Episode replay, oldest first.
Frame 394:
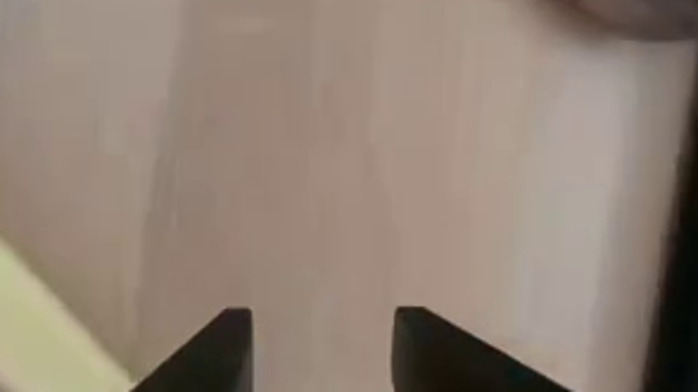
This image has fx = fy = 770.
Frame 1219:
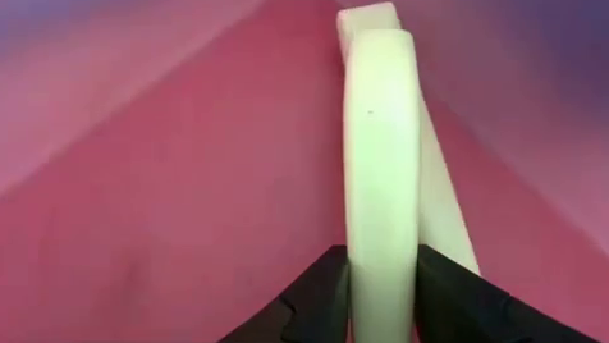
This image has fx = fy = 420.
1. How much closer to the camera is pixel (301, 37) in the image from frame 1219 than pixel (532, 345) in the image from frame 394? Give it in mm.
82 millimeters
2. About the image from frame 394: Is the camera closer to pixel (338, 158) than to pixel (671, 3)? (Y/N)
Y
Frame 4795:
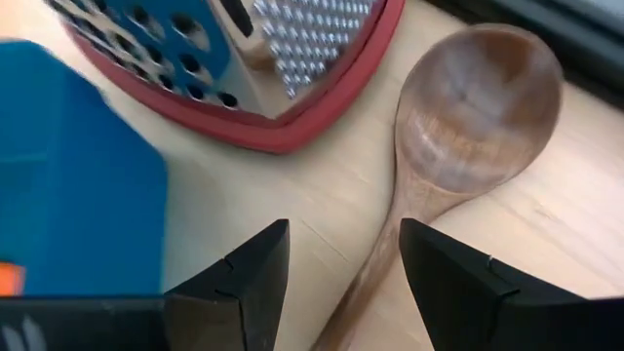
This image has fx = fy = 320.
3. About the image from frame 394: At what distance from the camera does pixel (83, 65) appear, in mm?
148 millimeters
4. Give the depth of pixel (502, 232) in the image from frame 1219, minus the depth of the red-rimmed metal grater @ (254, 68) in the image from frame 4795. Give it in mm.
34 millimeters
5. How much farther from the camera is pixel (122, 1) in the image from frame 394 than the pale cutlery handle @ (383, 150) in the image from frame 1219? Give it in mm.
58 millimeters
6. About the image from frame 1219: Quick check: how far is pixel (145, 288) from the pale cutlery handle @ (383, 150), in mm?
77 millimeters
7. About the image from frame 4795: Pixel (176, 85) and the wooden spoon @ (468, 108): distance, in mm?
117 millimeters
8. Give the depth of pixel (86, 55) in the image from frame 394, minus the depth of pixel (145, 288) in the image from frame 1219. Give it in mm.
30 millimeters
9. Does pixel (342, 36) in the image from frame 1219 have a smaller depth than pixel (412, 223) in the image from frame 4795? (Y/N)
N
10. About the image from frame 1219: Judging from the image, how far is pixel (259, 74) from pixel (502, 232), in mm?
94 millimeters
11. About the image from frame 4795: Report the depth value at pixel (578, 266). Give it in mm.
128 millimeters
